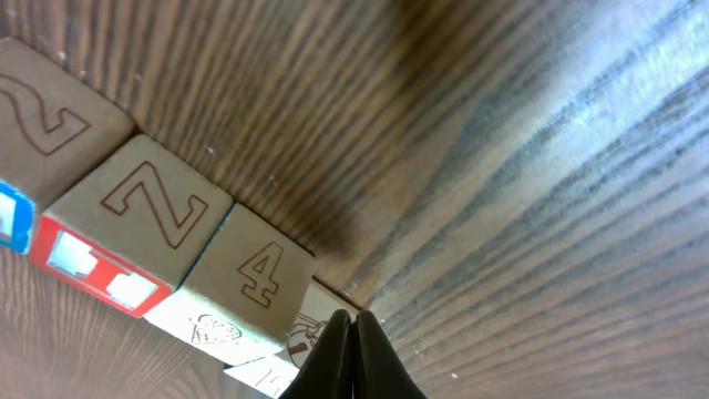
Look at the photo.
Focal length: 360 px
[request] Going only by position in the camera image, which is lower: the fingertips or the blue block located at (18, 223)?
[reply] The fingertips.
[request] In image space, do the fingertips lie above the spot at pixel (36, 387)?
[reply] Yes.
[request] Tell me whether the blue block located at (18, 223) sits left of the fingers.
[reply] Yes.
